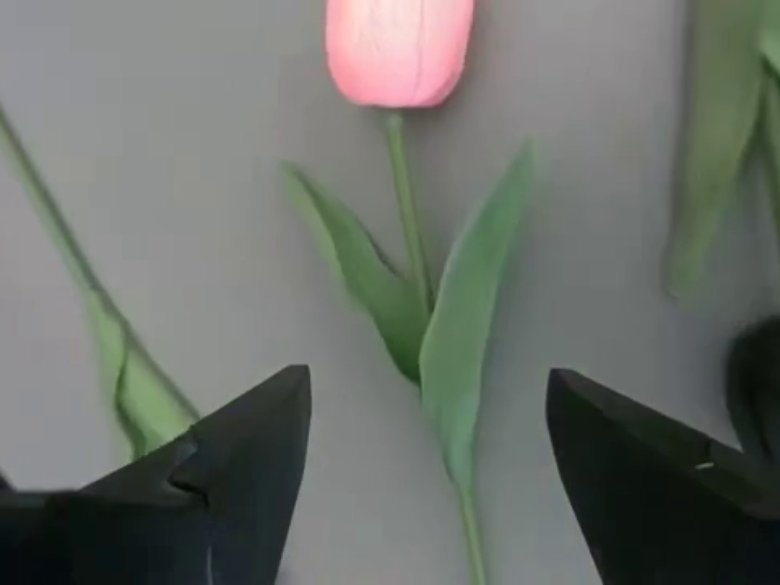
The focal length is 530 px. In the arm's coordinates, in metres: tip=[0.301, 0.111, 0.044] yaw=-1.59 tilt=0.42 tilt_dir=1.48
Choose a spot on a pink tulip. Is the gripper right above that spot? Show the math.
Pink tulip: pixel (402, 46)
Spot straight below the gripper: (486, 316)
Gap right in the image ≈ -0.019 m
Gap up in the image ≈ 0.068 m
Image right, in the arm's axes = (cos(yaw), sin(yaw)) = (cos(-1.59), sin(-1.59)) = (-0.019, -1.000)
Image up, in the arm's axes = (-sin(yaw), cos(yaw)) = (1.000, -0.019)
Move = gap right × image right + gap up × image up = -0.019 × (-0.019, -1.000) + 0.068 × (1.000, -0.019) = (0.068, 0.018) m
Target = tip + move = (0.301, 0.111) + (0.068, 0.018) = (0.369, 0.129) m
Distance to move = √(0.068² + 0.018²) = 0.070 m
Lined up (within 0.02 m)? 0.070 ≥ 0.02, so no
